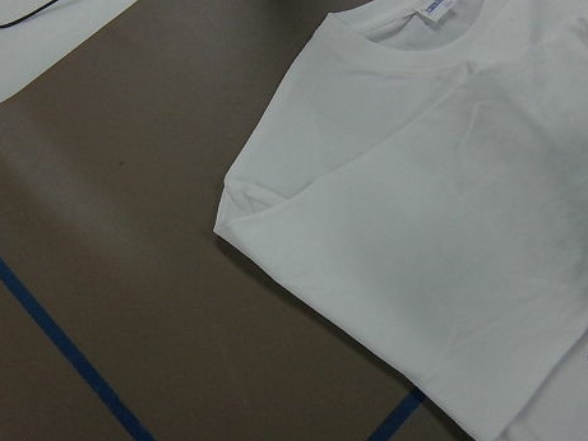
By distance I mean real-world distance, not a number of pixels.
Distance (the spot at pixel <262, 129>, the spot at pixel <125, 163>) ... 0.11m
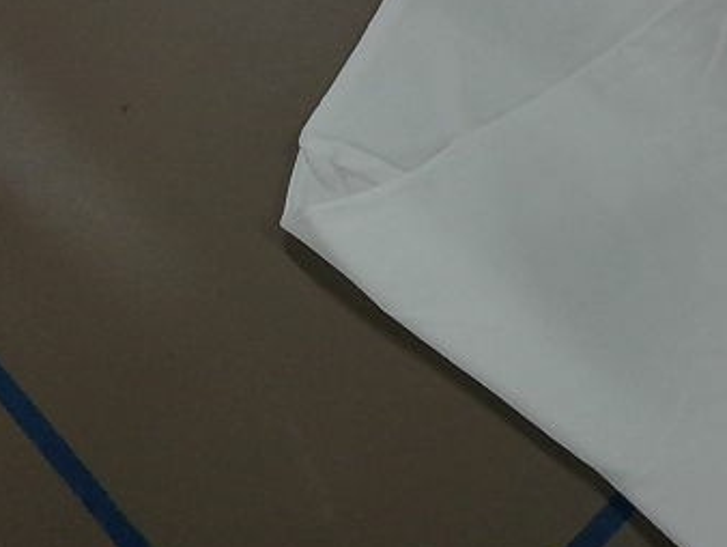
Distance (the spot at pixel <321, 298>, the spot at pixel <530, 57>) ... 0.15m
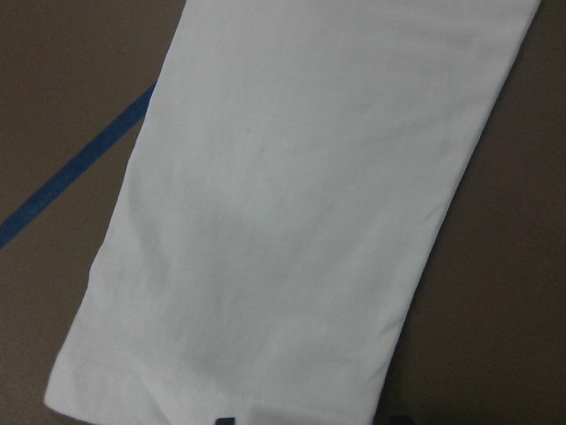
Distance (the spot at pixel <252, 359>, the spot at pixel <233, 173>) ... 0.08m
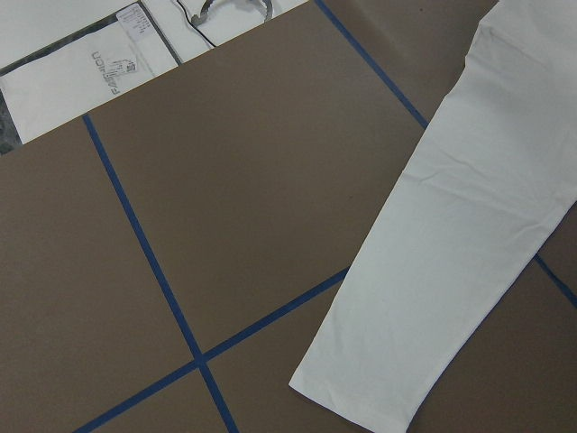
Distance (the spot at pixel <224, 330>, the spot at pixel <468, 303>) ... 0.28m
